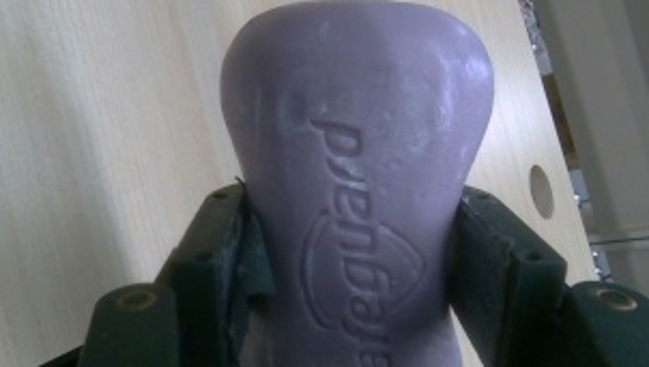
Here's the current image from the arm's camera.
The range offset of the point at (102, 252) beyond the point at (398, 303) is 7.5 cm.
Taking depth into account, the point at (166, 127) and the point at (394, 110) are 13.0 cm apart.
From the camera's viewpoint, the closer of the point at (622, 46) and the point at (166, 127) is the point at (166, 127).
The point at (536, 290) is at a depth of 6.8 cm.
